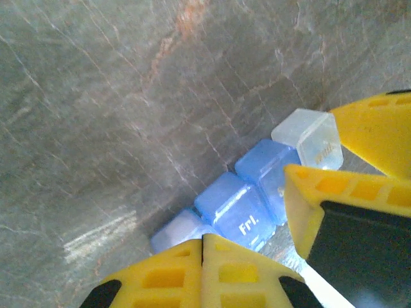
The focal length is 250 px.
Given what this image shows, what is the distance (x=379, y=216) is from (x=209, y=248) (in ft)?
0.178

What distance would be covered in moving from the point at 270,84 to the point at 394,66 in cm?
12.3

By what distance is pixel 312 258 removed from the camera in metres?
0.106

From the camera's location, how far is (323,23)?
0.139 meters

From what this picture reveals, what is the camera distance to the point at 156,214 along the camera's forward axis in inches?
4.86

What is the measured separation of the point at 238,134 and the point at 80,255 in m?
0.094

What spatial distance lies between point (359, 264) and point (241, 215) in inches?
1.95

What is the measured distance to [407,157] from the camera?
0.142 meters

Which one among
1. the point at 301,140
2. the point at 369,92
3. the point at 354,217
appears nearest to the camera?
the point at 354,217

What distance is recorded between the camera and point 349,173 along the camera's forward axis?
0.100 m

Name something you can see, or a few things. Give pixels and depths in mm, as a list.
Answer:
- pill box [231, 204]: 115 mm

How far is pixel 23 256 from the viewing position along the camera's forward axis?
9.9 centimetres

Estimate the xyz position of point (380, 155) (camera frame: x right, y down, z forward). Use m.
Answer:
(0.108, 0.001, 0.151)

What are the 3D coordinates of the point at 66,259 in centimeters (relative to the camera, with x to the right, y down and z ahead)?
(-5.9, 4.5, 10.8)

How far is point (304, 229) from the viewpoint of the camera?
0.334 ft

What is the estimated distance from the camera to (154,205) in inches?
4.79

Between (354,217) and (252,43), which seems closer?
(354,217)

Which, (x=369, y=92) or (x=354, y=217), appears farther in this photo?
(x=369, y=92)
